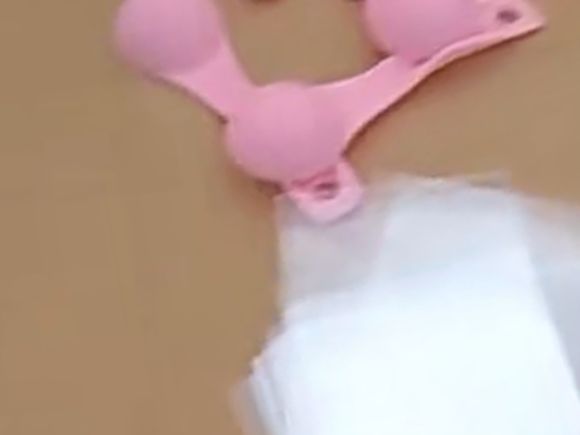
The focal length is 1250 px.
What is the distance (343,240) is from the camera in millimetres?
367

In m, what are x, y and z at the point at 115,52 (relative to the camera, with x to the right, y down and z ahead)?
(-0.057, -0.055, 0.423)

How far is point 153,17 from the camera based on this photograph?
42.8 cm

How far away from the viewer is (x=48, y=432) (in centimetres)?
37.0

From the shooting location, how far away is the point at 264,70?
413 mm

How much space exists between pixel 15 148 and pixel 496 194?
157mm

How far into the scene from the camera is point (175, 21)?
0.43 metres

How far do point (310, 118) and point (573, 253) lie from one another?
0.310 ft

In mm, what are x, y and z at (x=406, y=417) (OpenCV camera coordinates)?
(32, 54, 337)

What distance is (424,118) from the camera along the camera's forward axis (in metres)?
0.39

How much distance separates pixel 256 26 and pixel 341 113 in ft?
0.17

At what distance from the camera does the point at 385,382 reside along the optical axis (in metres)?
0.34

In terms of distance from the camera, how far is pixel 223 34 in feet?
1.39

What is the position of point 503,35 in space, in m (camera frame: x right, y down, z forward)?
(0.070, -0.060, 0.406)

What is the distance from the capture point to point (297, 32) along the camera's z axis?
41.9cm
